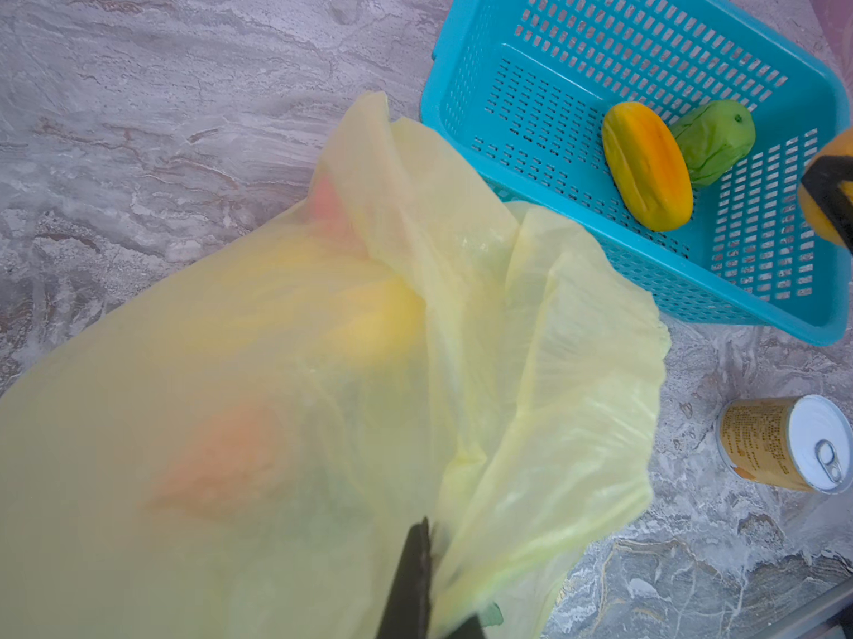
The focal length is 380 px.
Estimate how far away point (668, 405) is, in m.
0.358
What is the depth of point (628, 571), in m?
0.316
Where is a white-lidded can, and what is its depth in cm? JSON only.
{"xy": [787, 440], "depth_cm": 30.7}
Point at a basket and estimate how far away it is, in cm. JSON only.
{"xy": [537, 63], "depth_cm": 39.9}
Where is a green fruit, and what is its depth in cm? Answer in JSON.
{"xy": [712, 131], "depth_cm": 34.9}
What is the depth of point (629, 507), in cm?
9.4
